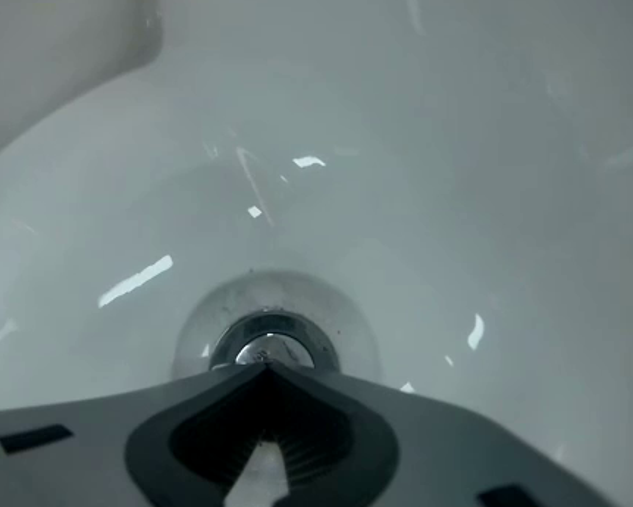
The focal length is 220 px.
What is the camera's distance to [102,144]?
0.20m

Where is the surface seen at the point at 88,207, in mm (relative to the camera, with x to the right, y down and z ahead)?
(-299, -63, 196)

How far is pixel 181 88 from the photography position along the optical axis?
0.24m

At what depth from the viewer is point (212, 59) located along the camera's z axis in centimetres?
25.5

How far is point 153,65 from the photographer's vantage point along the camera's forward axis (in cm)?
23.2

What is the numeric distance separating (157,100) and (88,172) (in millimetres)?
148

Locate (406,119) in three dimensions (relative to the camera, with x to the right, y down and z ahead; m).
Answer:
(0.146, -0.204, 0.314)

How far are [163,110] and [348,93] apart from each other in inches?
10.88

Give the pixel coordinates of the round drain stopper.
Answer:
[263,347]

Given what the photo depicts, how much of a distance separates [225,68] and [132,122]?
0.540 feet

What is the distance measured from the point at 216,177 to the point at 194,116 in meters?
0.10

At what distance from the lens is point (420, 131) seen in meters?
0.32

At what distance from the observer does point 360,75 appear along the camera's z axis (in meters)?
0.30

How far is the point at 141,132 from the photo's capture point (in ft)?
0.74

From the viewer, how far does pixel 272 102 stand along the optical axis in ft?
0.91
